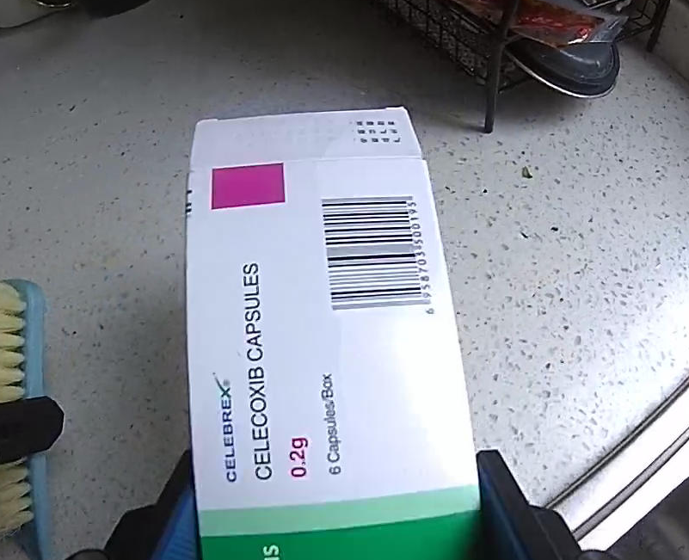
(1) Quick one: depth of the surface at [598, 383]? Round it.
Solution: 0.19 meters
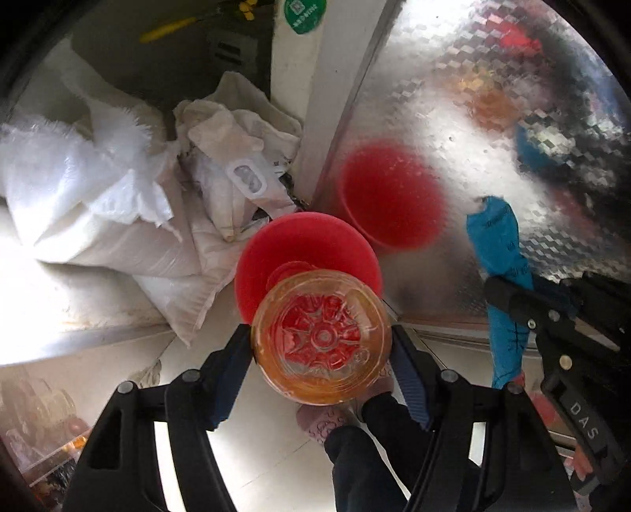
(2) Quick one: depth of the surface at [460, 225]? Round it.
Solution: 0.19 meters
